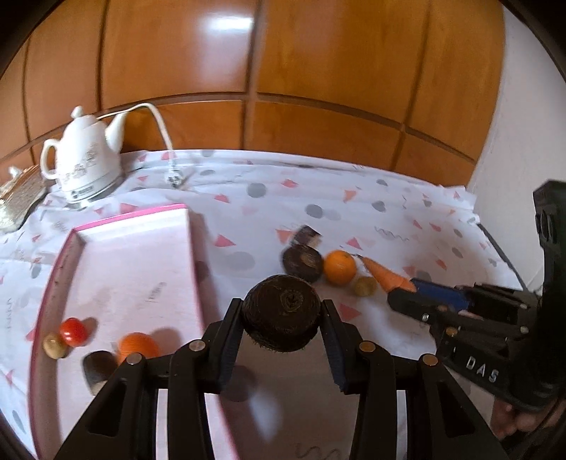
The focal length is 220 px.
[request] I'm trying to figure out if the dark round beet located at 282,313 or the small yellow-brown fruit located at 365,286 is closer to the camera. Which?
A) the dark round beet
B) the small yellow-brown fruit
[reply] A) the dark round beet
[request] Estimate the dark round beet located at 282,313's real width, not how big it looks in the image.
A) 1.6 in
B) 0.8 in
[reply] A) 1.6 in
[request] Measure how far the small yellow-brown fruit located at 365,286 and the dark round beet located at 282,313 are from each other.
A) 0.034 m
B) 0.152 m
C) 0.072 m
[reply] B) 0.152 m
